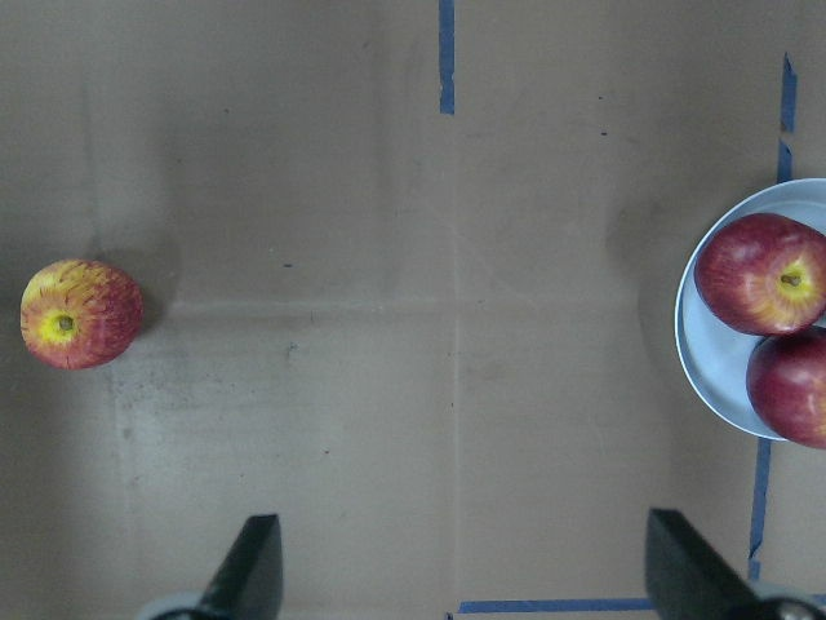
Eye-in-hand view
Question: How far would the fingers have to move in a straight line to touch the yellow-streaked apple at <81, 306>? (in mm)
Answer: 307 mm

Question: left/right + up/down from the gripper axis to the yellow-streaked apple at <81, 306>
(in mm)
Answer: left by 218 mm; up by 36 mm

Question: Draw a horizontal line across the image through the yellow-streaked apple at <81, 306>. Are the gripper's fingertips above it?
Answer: no

